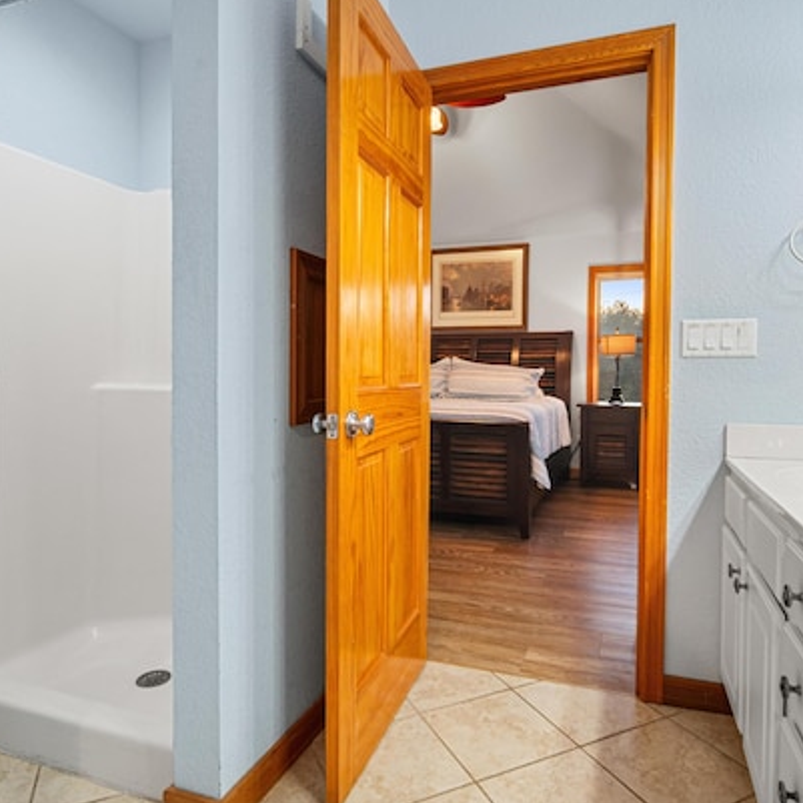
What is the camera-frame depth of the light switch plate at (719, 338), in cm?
173.3
